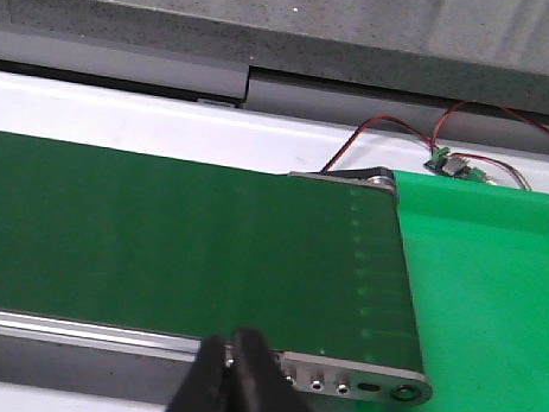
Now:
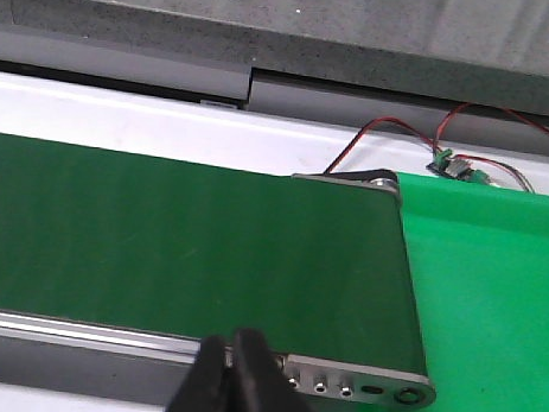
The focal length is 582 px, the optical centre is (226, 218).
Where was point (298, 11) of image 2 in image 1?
[295, 9]
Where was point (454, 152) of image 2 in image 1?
[451, 150]
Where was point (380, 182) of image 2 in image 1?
[376, 180]
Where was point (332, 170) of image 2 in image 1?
[329, 168]
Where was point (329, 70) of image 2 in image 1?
[326, 69]
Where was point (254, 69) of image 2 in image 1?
[251, 68]
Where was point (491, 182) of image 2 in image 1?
[488, 180]
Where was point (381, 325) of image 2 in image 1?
[377, 323]
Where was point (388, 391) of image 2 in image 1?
[384, 388]
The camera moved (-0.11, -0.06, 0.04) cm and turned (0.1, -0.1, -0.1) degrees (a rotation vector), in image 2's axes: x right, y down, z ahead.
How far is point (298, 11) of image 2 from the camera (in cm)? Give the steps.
Same point in image 1: (295, 9)
Lens distortion: small
Corrected for the turn = (295, 9) rotated by (-0.1, 0.1, 0.1) degrees = (296, 10)
Parallax in x = 296 - 298 = -2 px, too small to triangulate
Estimated depth ≈ 55.2 cm
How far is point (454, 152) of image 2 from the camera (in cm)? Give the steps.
Same point in image 1: (451, 150)
Lens distortion: small
Corrected for the turn = (451, 150) rotated by (-0.1, 0.1, 0.1) degrees = (452, 151)
Parallax in x = 452 - 454 = -2 px, too small to triangulate
Estimated depth ≈ 57.2 cm
